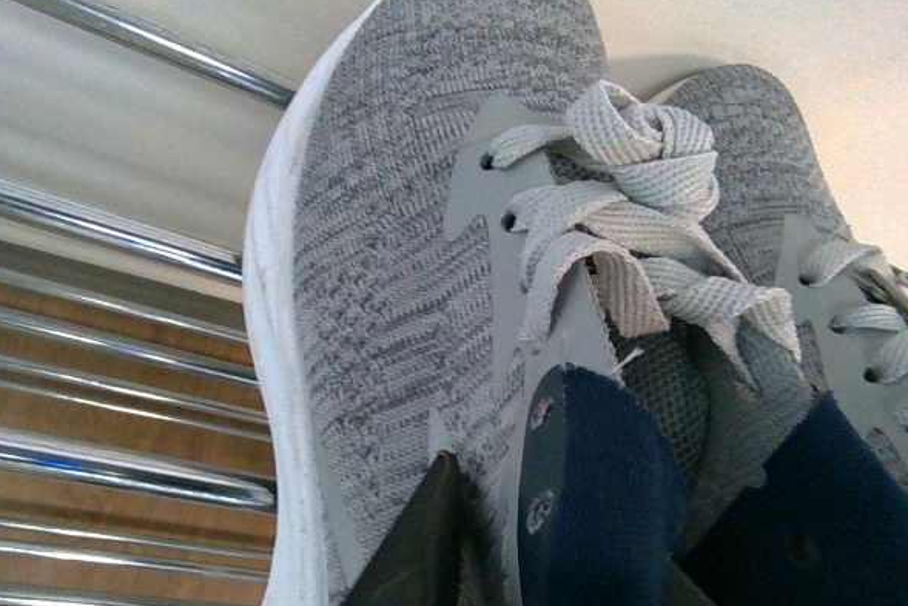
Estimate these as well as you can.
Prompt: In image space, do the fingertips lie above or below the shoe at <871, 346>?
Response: Below

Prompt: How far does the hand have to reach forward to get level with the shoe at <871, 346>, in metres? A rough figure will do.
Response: 0.04

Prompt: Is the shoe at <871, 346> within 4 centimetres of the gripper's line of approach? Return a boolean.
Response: False

